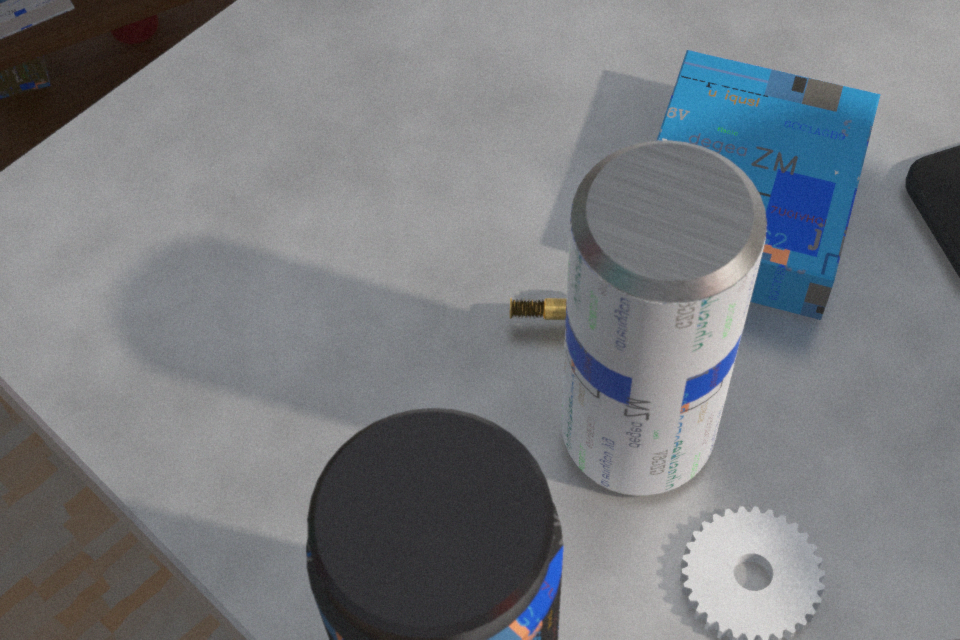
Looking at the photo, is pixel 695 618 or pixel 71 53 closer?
pixel 695 618

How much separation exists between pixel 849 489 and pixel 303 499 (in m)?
0.185

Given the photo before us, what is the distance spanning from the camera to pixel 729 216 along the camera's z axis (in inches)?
15.66

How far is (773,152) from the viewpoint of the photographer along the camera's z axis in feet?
1.767

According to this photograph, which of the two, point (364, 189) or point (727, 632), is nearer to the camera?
point (727, 632)

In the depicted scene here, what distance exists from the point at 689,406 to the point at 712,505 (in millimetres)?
67

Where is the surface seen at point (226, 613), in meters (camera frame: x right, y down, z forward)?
(-0.083, 0.096, 0.486)

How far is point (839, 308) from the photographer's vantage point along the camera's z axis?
0.537 metres

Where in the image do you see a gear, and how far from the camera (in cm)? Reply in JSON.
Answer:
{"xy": [765, 549], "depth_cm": 48.4}

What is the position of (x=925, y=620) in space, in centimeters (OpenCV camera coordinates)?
(14.3, 9.7, 47.8)

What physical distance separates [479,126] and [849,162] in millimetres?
143

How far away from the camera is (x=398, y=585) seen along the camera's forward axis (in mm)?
346

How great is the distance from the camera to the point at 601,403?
1.480 ft

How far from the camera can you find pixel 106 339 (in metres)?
0.539

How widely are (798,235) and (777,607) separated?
131 millimetres

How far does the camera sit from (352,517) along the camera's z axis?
355mm

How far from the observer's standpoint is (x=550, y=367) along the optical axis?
528mm

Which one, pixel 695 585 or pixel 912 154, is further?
pixel 912 154
